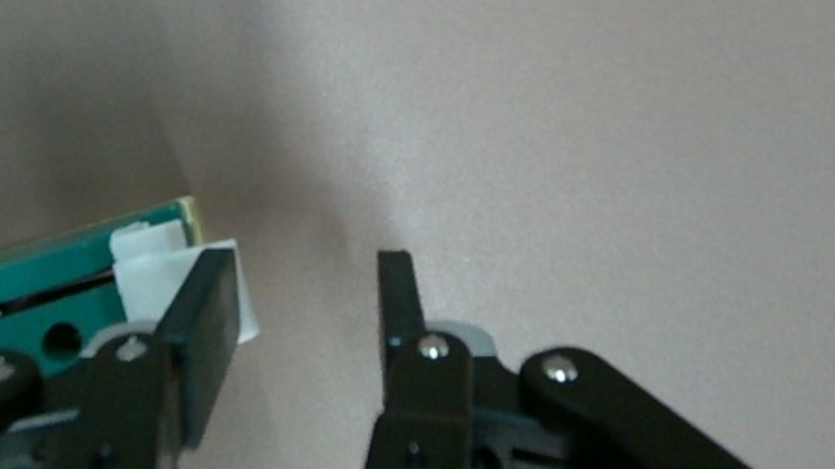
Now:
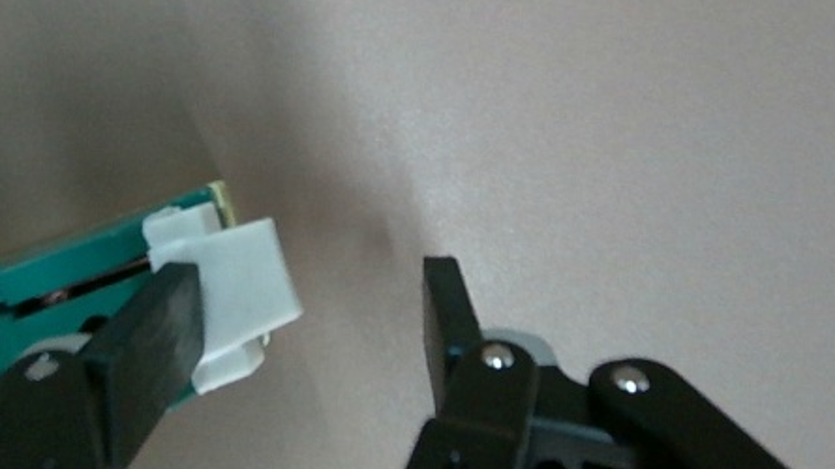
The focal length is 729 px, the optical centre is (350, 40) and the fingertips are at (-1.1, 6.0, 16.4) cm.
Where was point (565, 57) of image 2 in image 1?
[529, 96]
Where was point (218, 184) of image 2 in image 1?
[187, 200]
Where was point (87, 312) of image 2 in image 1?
[52, 319]
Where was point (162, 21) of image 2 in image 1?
[143, 38]
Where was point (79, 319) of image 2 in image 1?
[44, 325]
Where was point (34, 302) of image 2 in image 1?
[1, 307]
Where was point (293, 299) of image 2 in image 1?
[253, 317]
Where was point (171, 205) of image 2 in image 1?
[140, 220]
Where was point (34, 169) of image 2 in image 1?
[8, 176]
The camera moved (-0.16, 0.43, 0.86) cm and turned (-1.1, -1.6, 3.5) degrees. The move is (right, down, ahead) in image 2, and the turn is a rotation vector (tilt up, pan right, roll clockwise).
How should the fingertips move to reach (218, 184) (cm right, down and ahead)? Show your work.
Same point in image 1: (187, 200)
Lens distortion: small
With the camera's turn undone = (187, 200) rotated by (1.1, 1.6, -3.5) degrees = (218, 193)
Parallax in y = 193 - 184 = 9 px, too small to triangulate
Estimated depth ≈ 20.0 cm
Right of the camera = (x - centre x) × depth / focal length = (218 - 350) × 20.0 / 729 = -3.6 cm
Down from the camera = (y - centre y) × depth / focal length = (184 - 40) × 20.0 / 729 = 4.0 cm
Offset = (right, down, depth) - fingertips = (-3.6, 4.0, 20.0) - (-1.1, 6.0, 16.4) = (-2.5, -2.0, 3.6) cm
Between the fingers? no
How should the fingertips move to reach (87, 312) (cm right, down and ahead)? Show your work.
Same point in image 1: (52, 319)
Lens distortion: small
With the camera's turn undone = (52, 319) rotated by (1.1, 1.6, -3.5) degrees = (94, 317)
Parallax in x = 94 - 87 = 7 px, too small to triangulate
Estimated depth ≈ 15.6 cm
Right of the camera = (x - centre x) × depth / focal length = (87 - 350) × 15.6 / 729 = -5.6 cm
Down from the camera = (y - centre y) × depth / focal length = (312 - 40) × 15.6 / 729 = 5.8 cm
Offset = (right, down, depth) - fingertips = (-5.6, 5.8, 15.6) - (-1.1, 6.0, 16.4) = (-4.5, -0.2, -0.8) cm
Between the fingers? maybe
